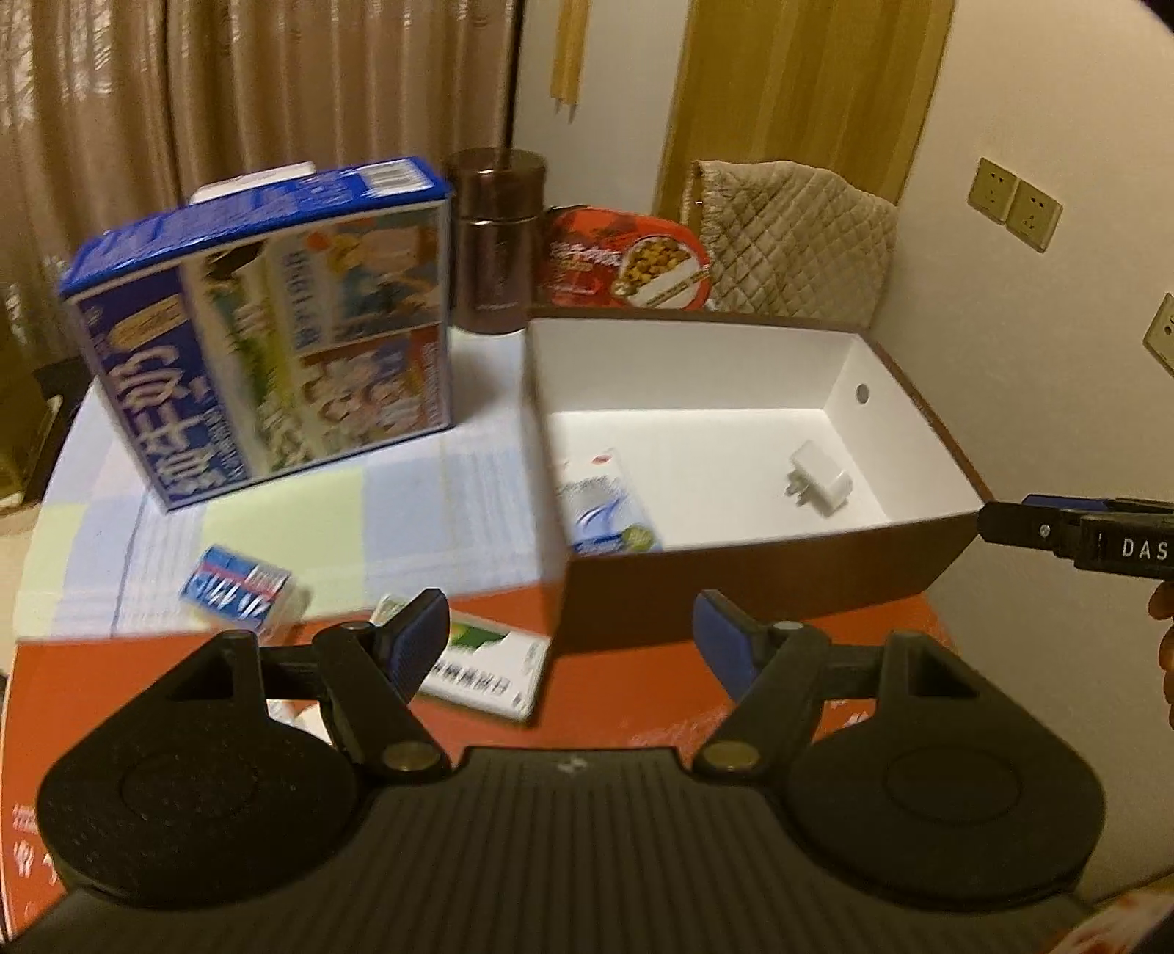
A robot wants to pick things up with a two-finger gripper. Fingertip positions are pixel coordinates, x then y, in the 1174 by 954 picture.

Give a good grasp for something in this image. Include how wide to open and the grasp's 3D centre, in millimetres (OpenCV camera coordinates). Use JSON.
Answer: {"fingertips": [[785, 459], [842, 515]], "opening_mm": 76, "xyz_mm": [219, 18, 462]}

